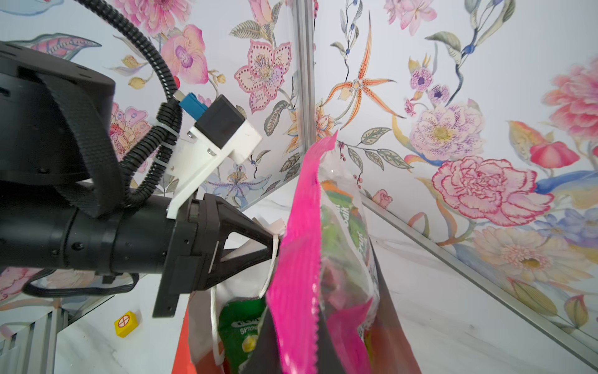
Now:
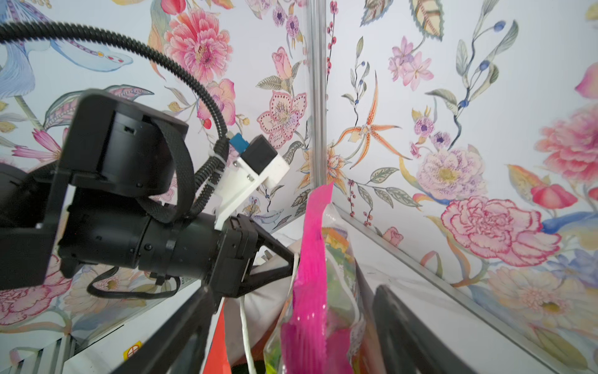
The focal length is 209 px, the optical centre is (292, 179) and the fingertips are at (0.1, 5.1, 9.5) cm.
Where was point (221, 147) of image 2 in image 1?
[168, 113]
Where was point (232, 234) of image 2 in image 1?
[183, 228]
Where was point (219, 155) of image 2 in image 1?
[166, 123]
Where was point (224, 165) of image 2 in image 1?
[175, 137]
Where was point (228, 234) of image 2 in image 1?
[177, 228]
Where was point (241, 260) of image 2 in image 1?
[199, 256]
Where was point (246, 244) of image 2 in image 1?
[203, 237]
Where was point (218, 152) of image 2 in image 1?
[164, 120]
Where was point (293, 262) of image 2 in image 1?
[273, 245]
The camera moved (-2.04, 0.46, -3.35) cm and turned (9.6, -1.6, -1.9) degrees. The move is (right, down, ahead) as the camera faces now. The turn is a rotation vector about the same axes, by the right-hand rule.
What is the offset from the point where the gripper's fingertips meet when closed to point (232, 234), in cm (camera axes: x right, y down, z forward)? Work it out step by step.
Same point in image 1: (183, 228)
Lens distortion: small
Without the rotation = (183, 228) rotated by (-9.6, 1.6, 1.9) degrees = (183, 262)
Disparity in x = 183 − 232 = -49 px
Pixels from centre = 183 − 292 = -109 px
Depth = (focal length × move right − pixels from centre × move ahead) ÷ disparity = (209 × (-2.04) − (-109) × (-3.35)) ÷ (-49) = (-426.36 − 365.15) ÷ (-49) = -791.51 ÷ (-49) = 16.2 cm
Right of the camera ≈ -4.6 cm
Down from the camera ≈ 4.0 cm
Offset = (right, down, depth) − fingertips = (-4.6, 4.0, 16.2) − (0.1, 5.1, 9.5) = (-4.7, -1.1, 6.7) cm
Between the fingers? no
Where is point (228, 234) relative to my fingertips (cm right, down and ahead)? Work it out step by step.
Same point in image 1: (177, 228)
Lens distortion: small
Without the rotation = (177, 228) rotated by (-9.6, 1.6, 1.9) degrees = (176, 262)
Disparity in x = 176 − 228 = -52 px
Pixels from centre = 176 − 292 = -116 px
Depth = (focal length × move right − pixels from centre × move ahead) ÷ disparity = (209 × (-2.04) − (-116) × (-3.35)) ÷ (-52) = (-426.36 − 388.6) ÷ (-52) = -814.96 ÷ (-52) = 15.7 cm
Right of the camera ≈ -4.8 cm
Down from the camera ≈ 3.8 cm
Offset = (right, down, depth) − fingertips = (-4.8, 3.8, 15.7) − (0.1, 5.1, 9.5) = (-4.9, -1.3, 6.2) cm
Between the fingers? no
